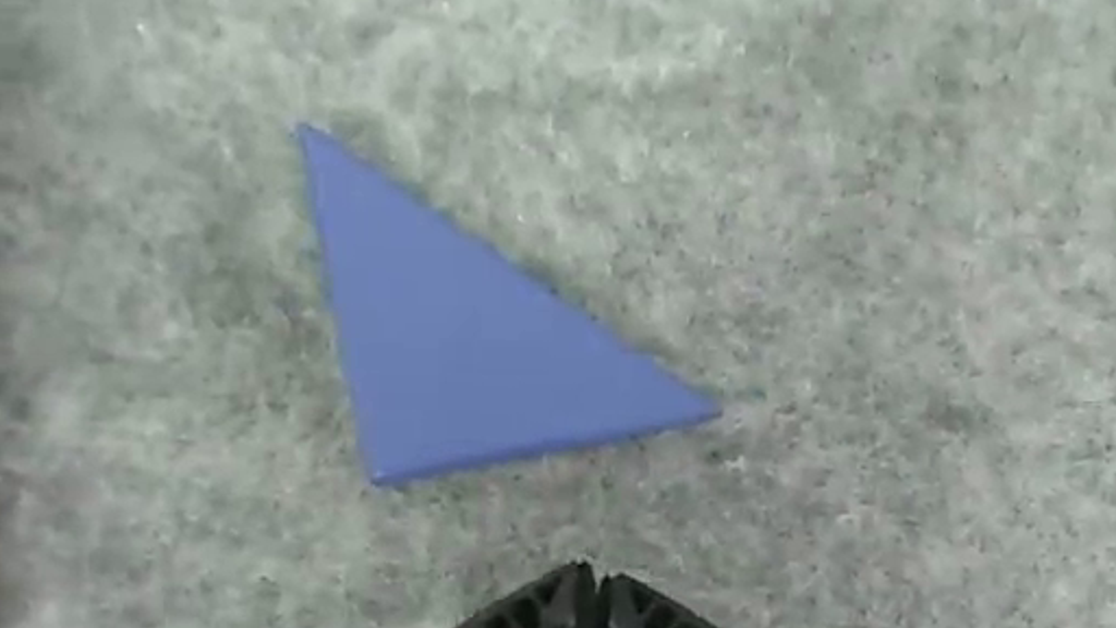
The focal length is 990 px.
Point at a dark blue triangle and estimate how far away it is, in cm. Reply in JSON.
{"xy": [463, 334], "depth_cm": 12.8}
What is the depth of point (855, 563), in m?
0.145
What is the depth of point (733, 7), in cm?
14.7
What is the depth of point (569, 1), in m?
0.143
